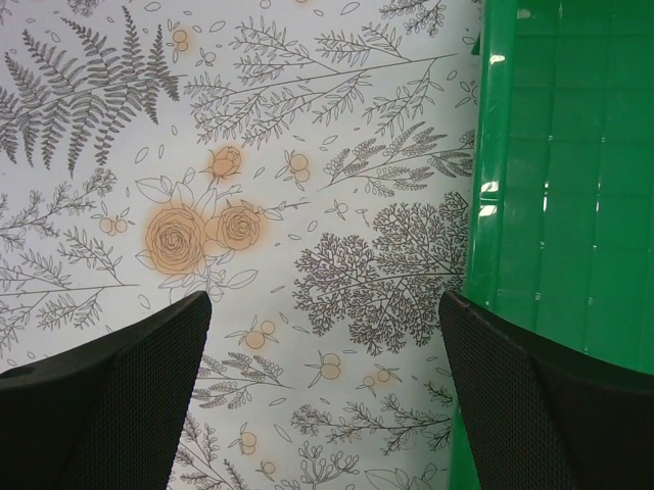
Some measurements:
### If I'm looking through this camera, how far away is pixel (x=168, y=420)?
Maybe 11.1 centimeters.

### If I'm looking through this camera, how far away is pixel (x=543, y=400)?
Maybe 7.7 centimeters.

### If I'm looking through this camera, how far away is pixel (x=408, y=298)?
Maybe 22.2 centimeters.

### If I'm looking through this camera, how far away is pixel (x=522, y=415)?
Maybe 8.5 centimeters.

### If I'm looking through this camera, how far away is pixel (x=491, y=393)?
Maybe 10.2 centimeters.

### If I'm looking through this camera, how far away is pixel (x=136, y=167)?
Maybe 24.7 centimeters.

